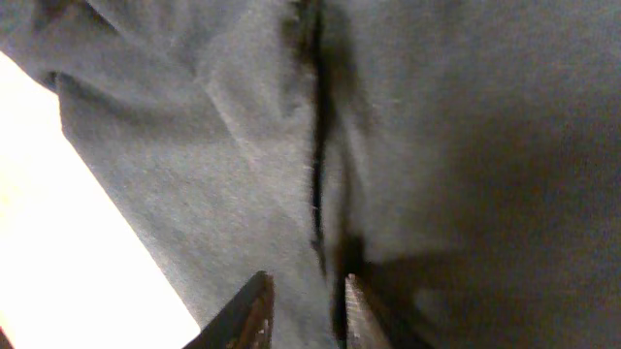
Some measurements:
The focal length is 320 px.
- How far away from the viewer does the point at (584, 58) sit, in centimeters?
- about 7.2 cm
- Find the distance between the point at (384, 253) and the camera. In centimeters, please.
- about 9.9 cm
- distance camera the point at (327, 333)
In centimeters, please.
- about 11.5 cm
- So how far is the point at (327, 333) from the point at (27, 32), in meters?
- about 0.202 m
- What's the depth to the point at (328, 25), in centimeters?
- about 9.3 cm
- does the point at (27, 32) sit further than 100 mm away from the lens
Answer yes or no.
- yes
